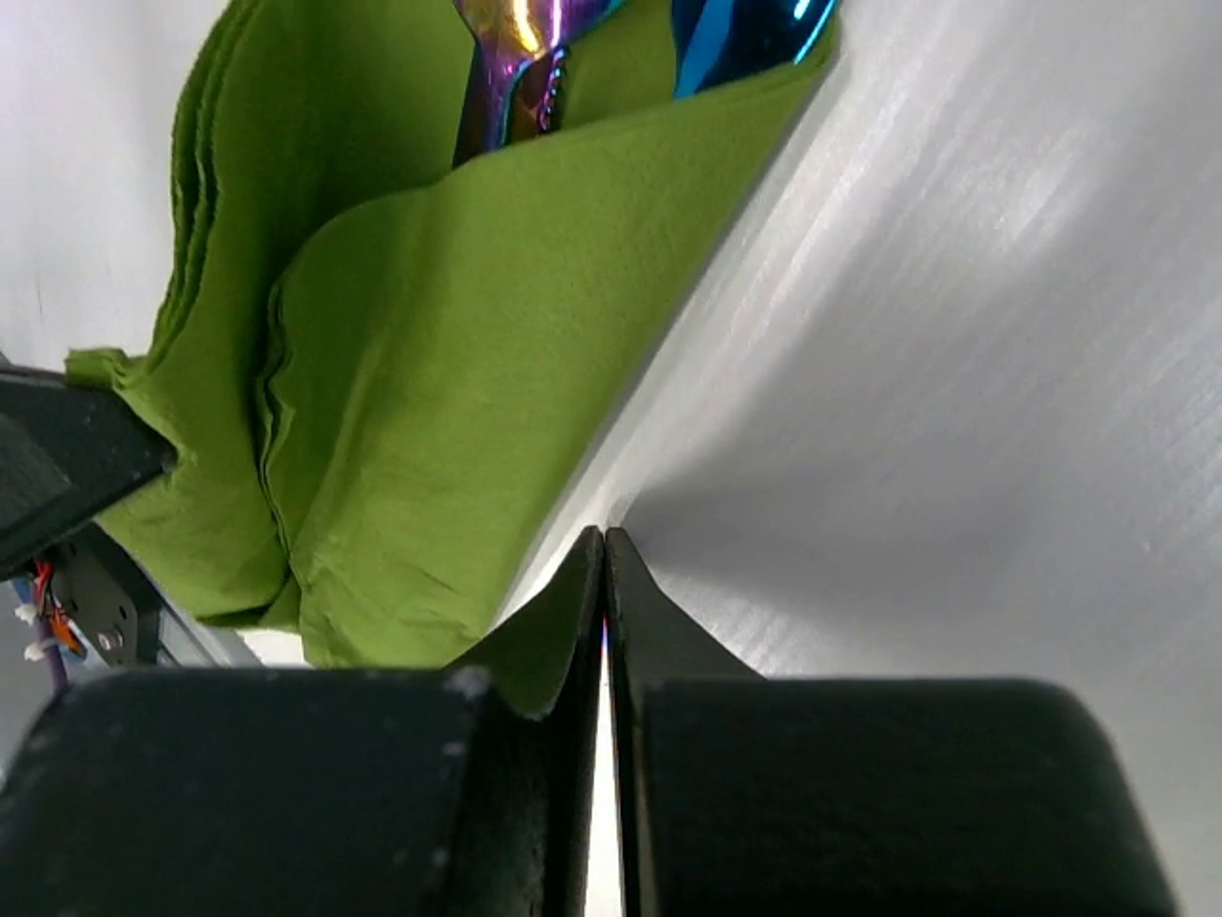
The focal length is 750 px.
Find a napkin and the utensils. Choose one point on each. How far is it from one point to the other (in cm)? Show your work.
Napkin: pixel (442, 383), depth ≈ 14.3 cm
Utensils: pixel (516, 46), depth ≈ 12.0 cm
Gap across the image ≈ 5.5 cm
Depth gap = 14.3 - 12.0 = 2.3 cm
Total distance = √(gap across the image² + depth gap²) = √(5.5² + 2.3²) = 6.0 cm
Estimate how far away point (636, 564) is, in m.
0.123
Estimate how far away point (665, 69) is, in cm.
11.1
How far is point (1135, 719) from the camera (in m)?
0.106
